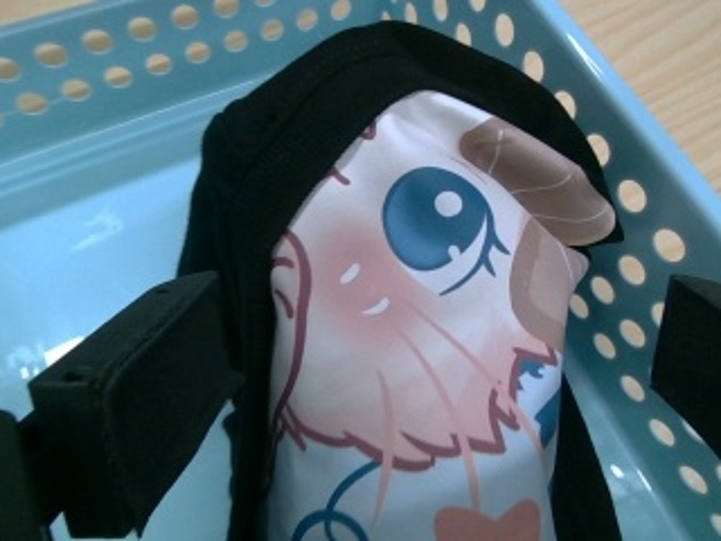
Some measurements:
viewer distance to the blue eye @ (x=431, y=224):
94 mm
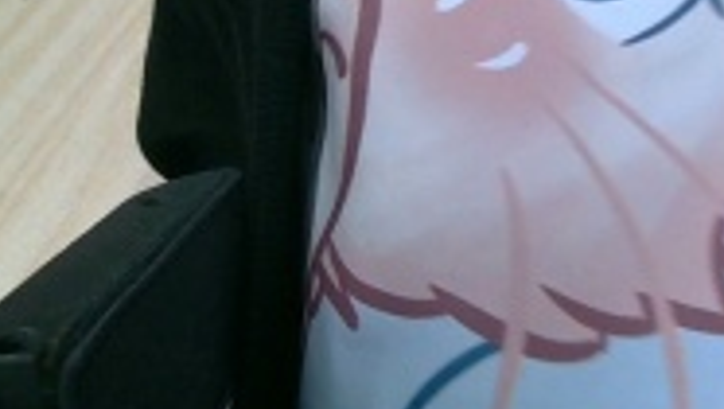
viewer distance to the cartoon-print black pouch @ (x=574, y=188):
88 mm
